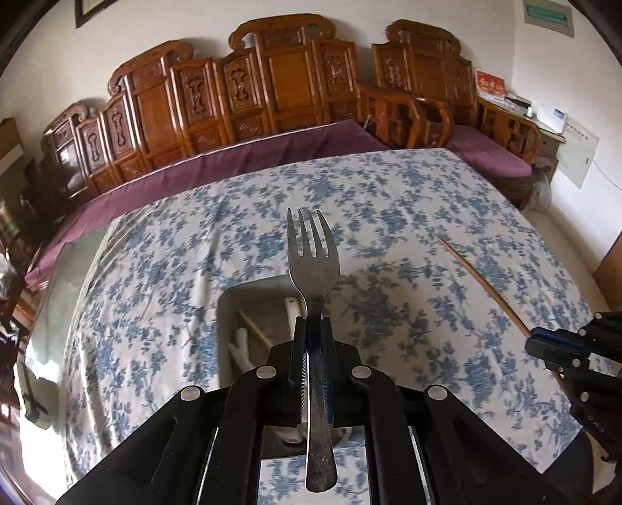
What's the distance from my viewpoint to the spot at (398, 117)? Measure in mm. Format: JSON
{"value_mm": 779}
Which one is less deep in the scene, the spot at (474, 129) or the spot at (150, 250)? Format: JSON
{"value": "spot at (150, 250)"}
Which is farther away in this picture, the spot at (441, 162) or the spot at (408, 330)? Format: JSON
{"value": "spot at (441, 162)"}
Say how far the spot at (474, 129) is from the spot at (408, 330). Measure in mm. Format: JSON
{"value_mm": 1469}
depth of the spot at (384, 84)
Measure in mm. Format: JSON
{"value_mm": 1041}
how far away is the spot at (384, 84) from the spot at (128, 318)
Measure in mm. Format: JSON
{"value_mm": 1427}
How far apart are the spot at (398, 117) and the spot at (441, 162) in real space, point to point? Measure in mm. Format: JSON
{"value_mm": 311}
